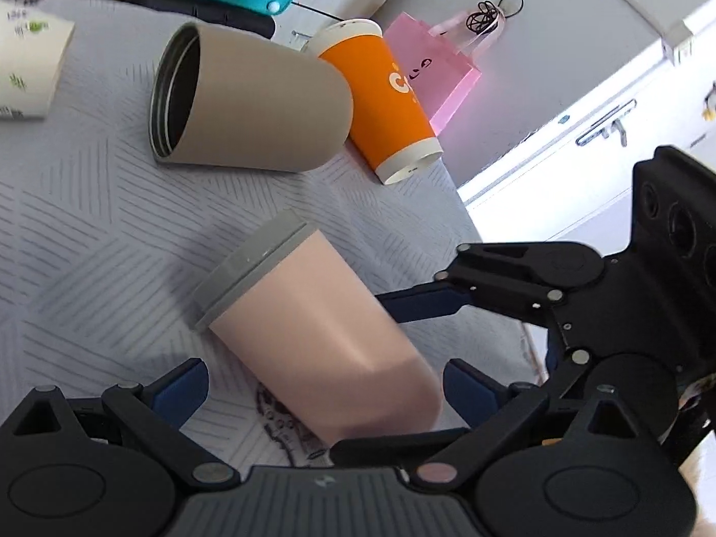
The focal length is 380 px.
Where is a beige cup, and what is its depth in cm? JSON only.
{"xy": [285, 302], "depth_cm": 13.5}
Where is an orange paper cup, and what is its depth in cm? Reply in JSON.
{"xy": [393, 134], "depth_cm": 27.8}
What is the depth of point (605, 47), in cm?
55.2
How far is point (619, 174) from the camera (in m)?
1.04
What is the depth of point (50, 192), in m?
0.14
